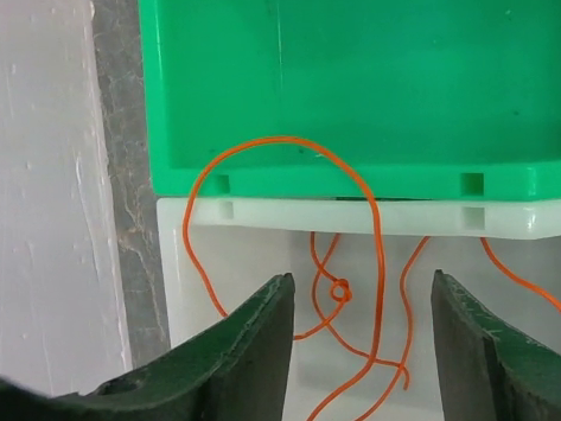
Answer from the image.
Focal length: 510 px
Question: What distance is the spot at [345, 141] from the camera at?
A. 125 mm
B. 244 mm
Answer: B. 244 mm

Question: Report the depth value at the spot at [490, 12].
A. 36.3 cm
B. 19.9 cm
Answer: B. 19.9 cm

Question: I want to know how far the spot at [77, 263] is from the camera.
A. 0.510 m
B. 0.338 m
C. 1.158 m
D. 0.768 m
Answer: B. 0.338 m

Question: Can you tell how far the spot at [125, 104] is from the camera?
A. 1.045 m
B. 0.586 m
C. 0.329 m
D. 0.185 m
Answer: C. 0.329 m

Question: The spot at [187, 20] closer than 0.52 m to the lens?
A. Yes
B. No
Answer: A. Yes

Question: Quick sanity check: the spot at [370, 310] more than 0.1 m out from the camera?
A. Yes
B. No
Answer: A. Yes

